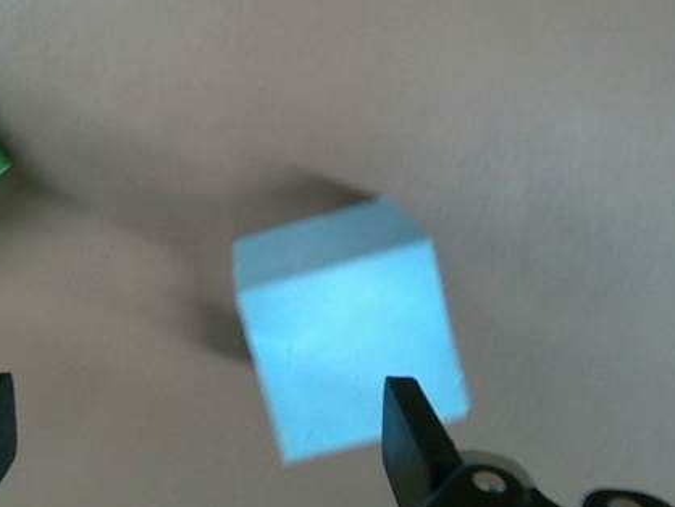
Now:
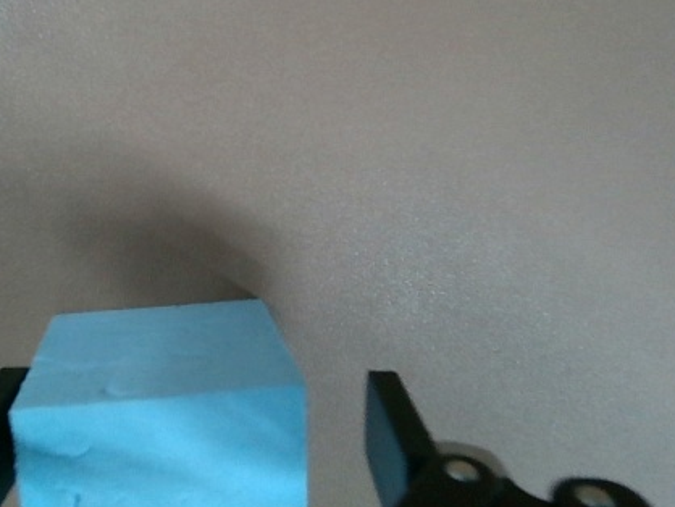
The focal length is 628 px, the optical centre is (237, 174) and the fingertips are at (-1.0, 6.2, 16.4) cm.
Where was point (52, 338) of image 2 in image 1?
[238, 253]
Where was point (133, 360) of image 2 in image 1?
[302, 255]
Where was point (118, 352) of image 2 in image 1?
[290, 252]
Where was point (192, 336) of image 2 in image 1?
[339, 234]
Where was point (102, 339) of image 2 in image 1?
[275, 248]
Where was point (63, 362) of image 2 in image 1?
[256, 263]
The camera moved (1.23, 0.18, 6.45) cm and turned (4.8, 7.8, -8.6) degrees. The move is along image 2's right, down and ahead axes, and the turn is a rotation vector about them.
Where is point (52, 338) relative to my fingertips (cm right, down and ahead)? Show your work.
Same point in image 1: (238, 253)
Lens distortion: small
Without the rotation = (238, 253) rotated by (-4.8, -7.8, 8.6) degrees = (135, 301)
Disparity in x = 135 - 52 = 83 px
Pixels from centre = 135 - 237 = -102 px
Depth = (focal length · move right - pixels from centre · move ahead) / disparity = (628 · 1.23 - (-102) · 6.45) / 83 = (772.44 - (-657.9)) / 83 = 1430.34 / 83 = 17.2 cm
Right of the camera = (x - centre x) · depth / focal length = (52 - 237) · 17.2 / 628 = -5.1 cm
Down from the camera = (y - centre y) · depth / focal length = (338 - 174) · 17.2 / 628 = 4.5 cm
From the fingertips = (right, down, depth) - fingertips = (-5.1, 4.5, 17.2) - (-1.0, 6.2, 16.4) = (-4.1, -1.7, 0.8) cm
Between the fingers? maybe
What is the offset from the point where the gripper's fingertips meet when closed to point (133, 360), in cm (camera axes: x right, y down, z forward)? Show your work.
Same point in image 1: (302, 255)
Lens distortion: small
Without the rotation = (302, 255) rotated by (-4.8, -7.8, 8.6) degrees = (200, 311)
Disparity in x = 200 - 133 = 67 px
Pixels from centre = 200 - 237 = -37 px
Depth = (focal length · move right - pixels from centre · move ahead) / disparity = (628 · 1.23 - (-37) · 6.45) / 67 = (772.44 - (-238.65)) / 67 = 1011.09 / 67 = 15.1 cm
Right of the camera = (x - centre x) · depth / focal length = (133 - 237) · 15.1 / 628 = -2.5 cm
Down from the camera = (y - centre y) · depth / focal length = (360 - 174) · 15.1 / 628 = 4.5 cm
From the fingertips = (right, down, depth) - fingertips = (-2.5, 4.5, 15.1) - (-1.0, 6.2, 16.4) = (-1.5, -1.7, -1.3) cm
Between the fingers? no
